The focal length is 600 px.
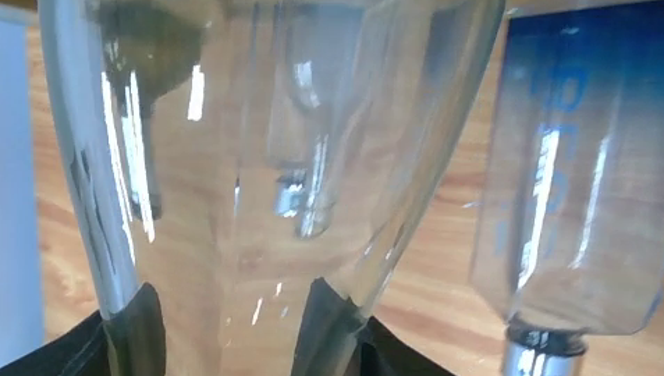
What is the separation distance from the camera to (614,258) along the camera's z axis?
0.840ft

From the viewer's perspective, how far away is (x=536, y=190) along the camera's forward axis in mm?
282

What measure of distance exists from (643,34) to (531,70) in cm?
4.4

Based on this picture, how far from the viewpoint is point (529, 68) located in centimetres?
28.5

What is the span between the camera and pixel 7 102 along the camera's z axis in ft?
2.404

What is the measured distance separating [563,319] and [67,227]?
59.4 centimetres

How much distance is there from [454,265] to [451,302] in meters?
0.025

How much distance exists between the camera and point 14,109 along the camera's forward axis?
29.16 inches

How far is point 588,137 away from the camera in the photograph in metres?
0.273

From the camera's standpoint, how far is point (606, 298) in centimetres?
25.8

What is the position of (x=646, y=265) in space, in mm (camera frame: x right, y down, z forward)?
(126, 32, 255)

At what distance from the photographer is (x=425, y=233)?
0.397 metres

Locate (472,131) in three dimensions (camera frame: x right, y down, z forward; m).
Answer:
(0.082, -0.033, 0.371)

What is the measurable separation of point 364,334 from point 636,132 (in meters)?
0.198

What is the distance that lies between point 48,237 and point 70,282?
0.069 metres

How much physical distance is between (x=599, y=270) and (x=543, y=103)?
78 mm

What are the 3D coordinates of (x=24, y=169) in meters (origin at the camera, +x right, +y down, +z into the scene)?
(-0.403, -0.026, 0.744)

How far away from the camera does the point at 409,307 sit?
409 mm
